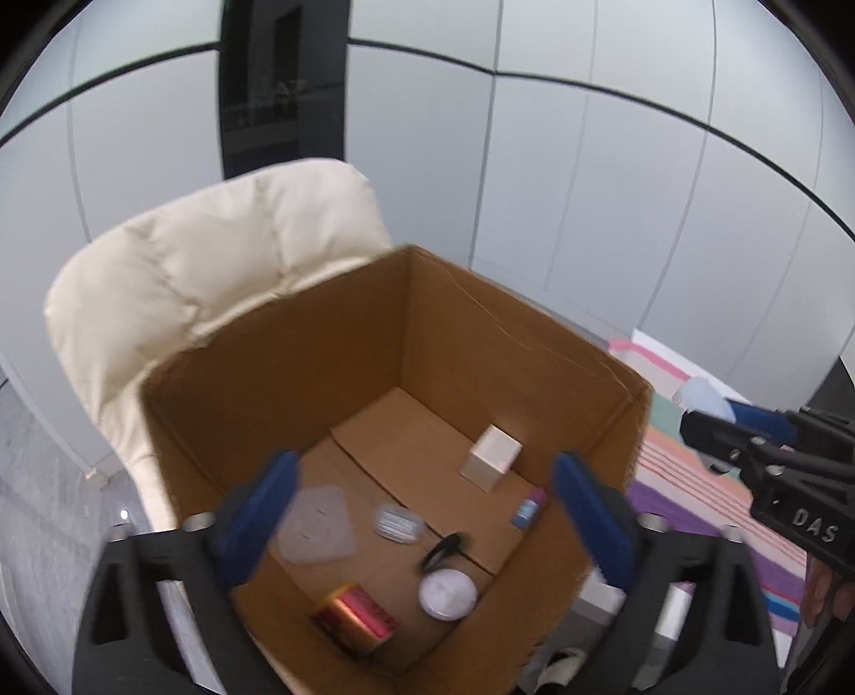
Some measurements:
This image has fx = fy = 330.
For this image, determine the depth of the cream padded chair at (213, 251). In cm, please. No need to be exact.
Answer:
~33 cm.
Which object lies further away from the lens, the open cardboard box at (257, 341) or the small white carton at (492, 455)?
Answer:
The small white carton.
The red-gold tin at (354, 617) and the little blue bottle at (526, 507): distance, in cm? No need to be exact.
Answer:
~22 cm.
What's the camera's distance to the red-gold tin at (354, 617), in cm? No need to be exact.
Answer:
~21 cm.
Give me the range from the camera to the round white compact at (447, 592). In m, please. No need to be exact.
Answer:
~0.26 m.
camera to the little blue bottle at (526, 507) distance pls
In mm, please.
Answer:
~332 mm.
